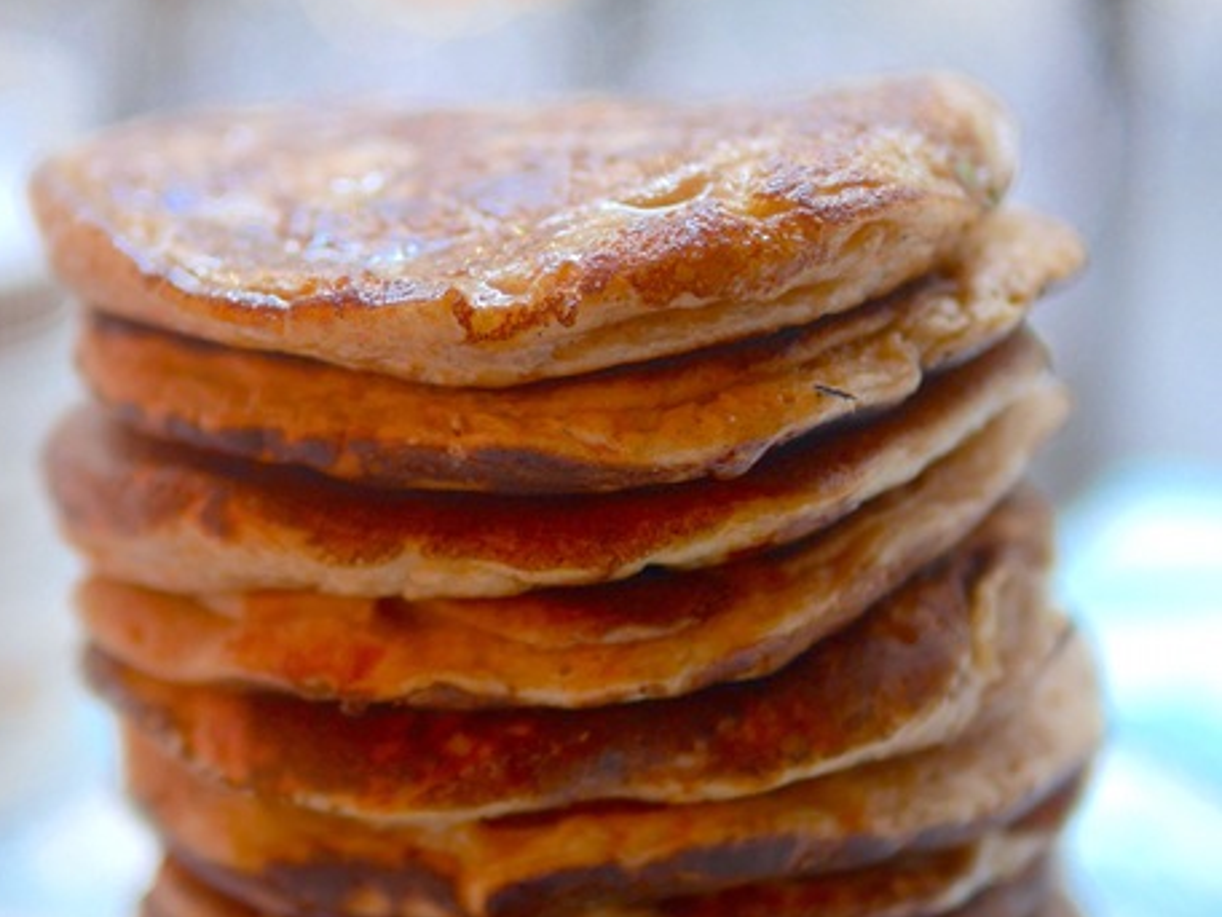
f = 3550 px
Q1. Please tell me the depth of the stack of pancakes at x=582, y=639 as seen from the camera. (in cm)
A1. 35.0cm

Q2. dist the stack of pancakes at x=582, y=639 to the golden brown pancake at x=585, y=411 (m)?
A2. 0.023m

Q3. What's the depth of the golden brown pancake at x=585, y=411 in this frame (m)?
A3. 0.347m

